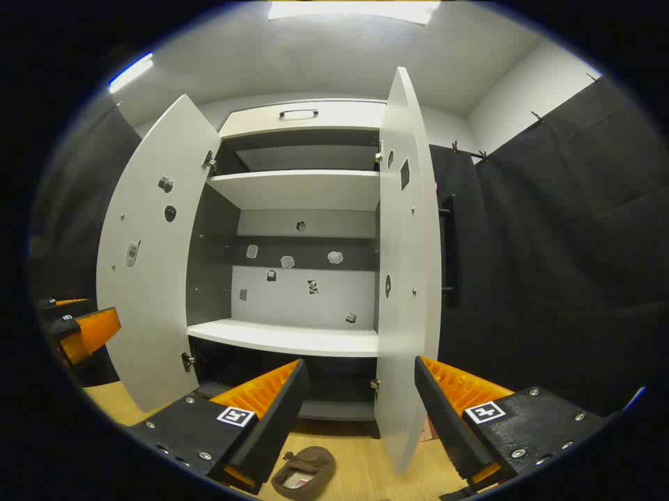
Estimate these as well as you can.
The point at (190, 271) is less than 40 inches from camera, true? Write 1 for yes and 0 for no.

1

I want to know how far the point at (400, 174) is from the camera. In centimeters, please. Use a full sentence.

The estimated depth of the point at (400, 174) from the camera is 30.2 centimeters.

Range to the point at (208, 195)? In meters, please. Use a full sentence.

Seen from the camera, the point at (208, 195) lies at a depth of 0.553 meters.

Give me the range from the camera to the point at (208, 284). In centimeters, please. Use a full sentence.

In this image, the depth of the point at (208, 284) is roughly 58.9 centimeters.

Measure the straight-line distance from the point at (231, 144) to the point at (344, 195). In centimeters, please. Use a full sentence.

The 3D distance between the point at (231, 144) and the point at (344, 195) comes to 42.5 centimeters.

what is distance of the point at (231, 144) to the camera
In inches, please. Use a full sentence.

From the viewpoint of this photo, the point at (231, 144) is 22.8 inches away.

